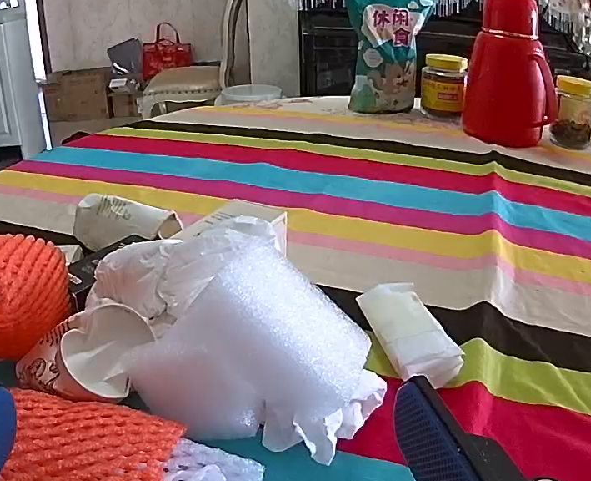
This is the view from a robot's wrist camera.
* **the white foam roll at pixel (246,359) → the paper cup at pixel (92,359) length:** 7.7 cm
* **greater camera distance (the paper cup at pixel (92,359), point (450,149)):** point (450,149)
* **distance from camera to the white foam roll at pixel (246,359):** 22.9 cm
* **far object point (575,250) vs point (172,63):** point (172,63)
* **3D distance between point (450,149) and point (64,2):** 412.8 cm
* **distance from camera to point (64,2):** 370.8 cm
* **extra depth of point (398,270) over point (463,468):** 34.0 cm
